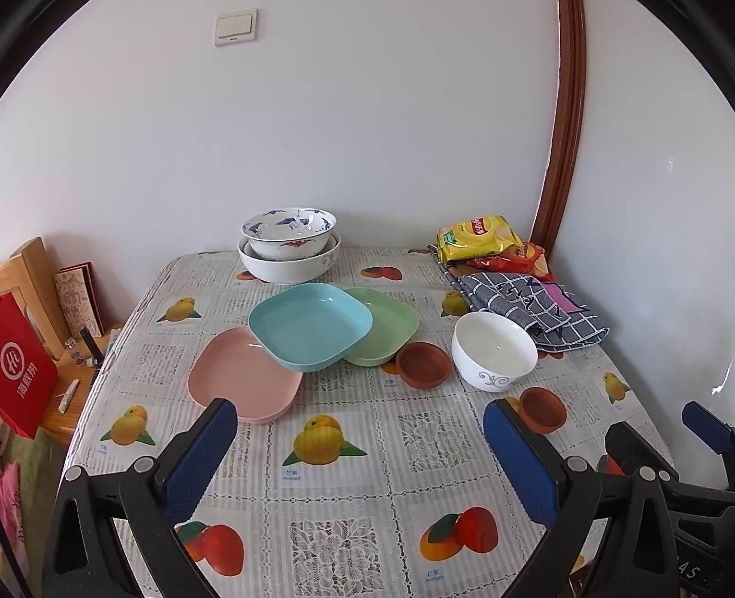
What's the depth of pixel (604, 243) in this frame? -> That's 22 in.
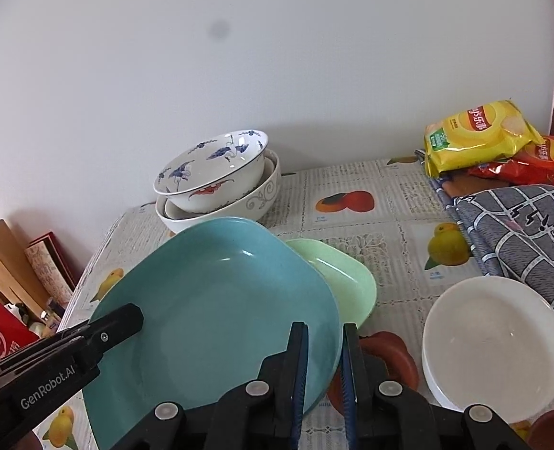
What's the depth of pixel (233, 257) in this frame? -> That's 7 in.
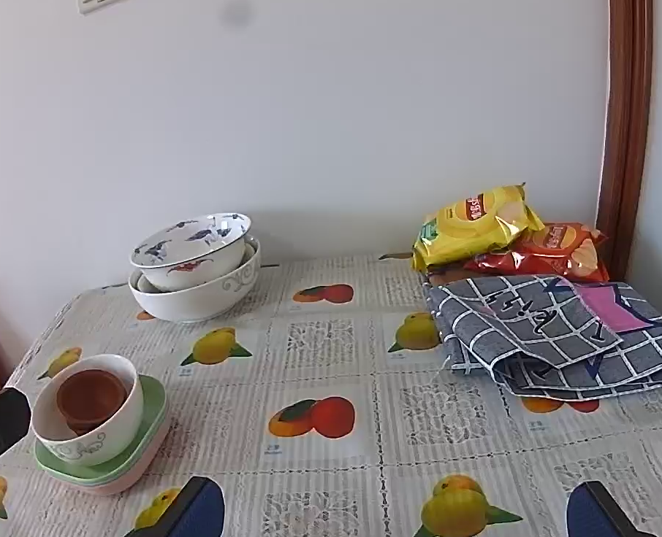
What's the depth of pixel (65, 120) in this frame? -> That's 26 in.
